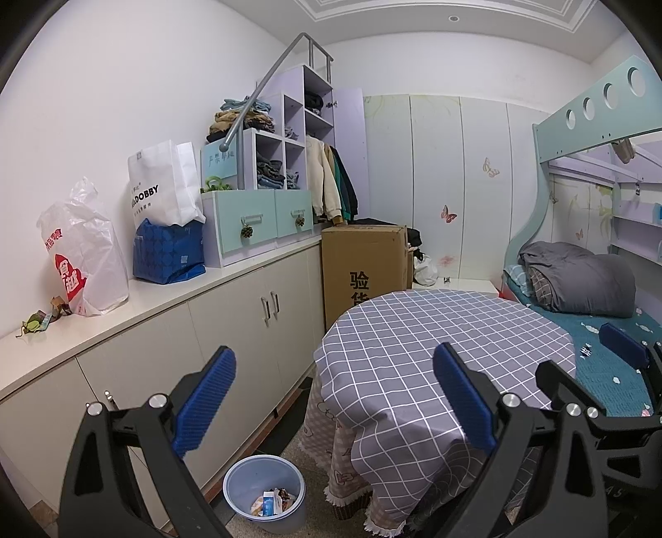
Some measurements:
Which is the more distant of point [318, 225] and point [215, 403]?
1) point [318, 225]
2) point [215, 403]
1
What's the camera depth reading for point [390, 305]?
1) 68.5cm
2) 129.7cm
1
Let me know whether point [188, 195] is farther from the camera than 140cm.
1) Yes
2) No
2
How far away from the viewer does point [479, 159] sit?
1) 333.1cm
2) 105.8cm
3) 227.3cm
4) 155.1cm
4
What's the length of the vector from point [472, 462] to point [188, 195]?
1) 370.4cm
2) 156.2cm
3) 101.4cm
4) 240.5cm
3
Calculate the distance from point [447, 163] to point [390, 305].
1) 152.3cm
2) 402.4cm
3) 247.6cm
1
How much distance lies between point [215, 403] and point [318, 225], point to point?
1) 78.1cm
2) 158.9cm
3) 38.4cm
2
